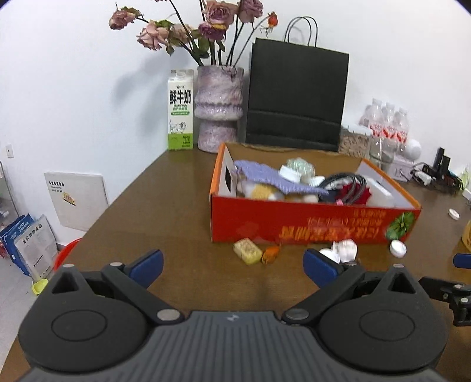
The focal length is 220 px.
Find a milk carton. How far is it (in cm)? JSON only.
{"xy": [180, 110], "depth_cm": 56.9}
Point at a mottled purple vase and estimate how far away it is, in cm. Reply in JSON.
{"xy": [219, 108], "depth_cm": 53.2}
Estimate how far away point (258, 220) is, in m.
0.27
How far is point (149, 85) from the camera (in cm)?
62.7
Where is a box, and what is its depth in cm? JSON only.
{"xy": [311, 223], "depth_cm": 26.5}
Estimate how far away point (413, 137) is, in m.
0.61
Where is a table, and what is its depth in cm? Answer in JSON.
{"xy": [165, 205], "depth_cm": 36.1}
